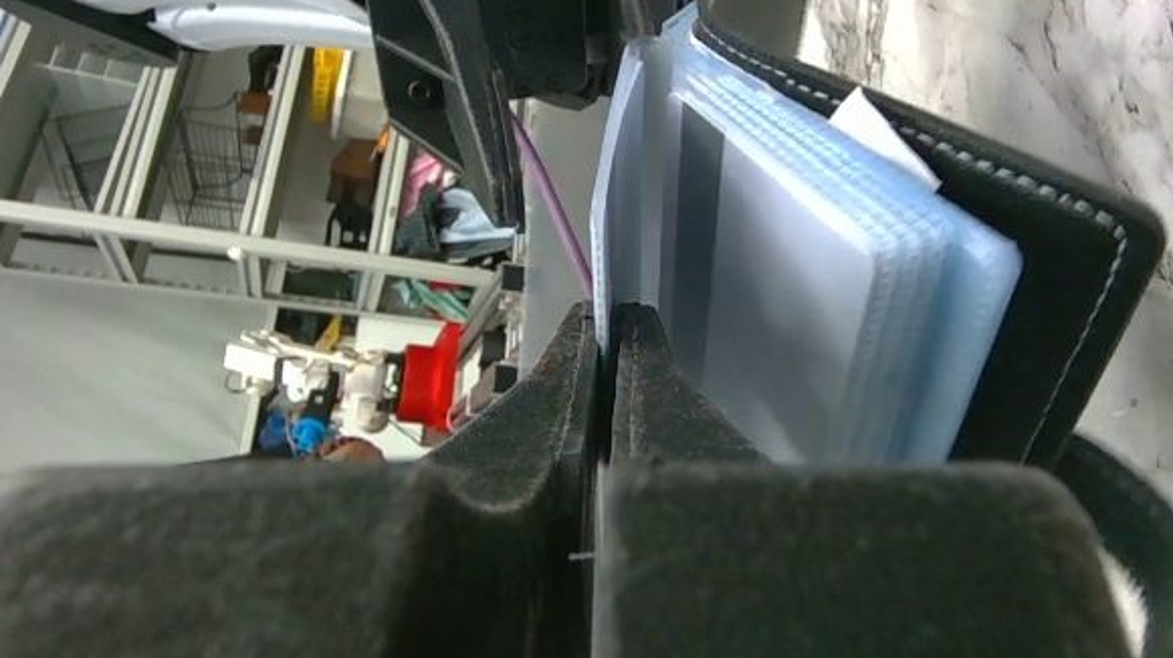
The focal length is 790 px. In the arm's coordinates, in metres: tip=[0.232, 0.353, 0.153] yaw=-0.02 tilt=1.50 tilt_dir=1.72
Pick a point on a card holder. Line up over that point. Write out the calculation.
Card holder: at (1093, 241)
Going straight down, the gripper lands at: (1141, 396)
Gap right in the image ≈ 0.070 m (as if seen from straight overhead; perspective puts the point's pixel left of the landing spot)
Gap up in the image ≈ -0.010 m (as if seen from straight overhead; perspective puts the point's pixel above the landing spot)
Image right, in the arm's axes = (cos(yaw), sin(yaw)) = (cos(-0.02), sin(-0.02)) = (1.000, -0.020)
Image up, in the arm's axes = (-sin(yaw), cos(yaw)) = (0.020, 1.000)
Move = gap right × image right + gap up × image up = 0.070 × (1.000, -0.020) + (-0.010) × (0.020, 1.000) = (0.070, -0.011) m
New position = tip + move = (0.232, 0.353) + (0.070, -0.011) = (0.302, 0.342) m
Distance to move = √(0.070² + (-0.011)²) = 0.071 m
Already lined up (within 0.02 m)? 0.071 ≥ 0.02, so no
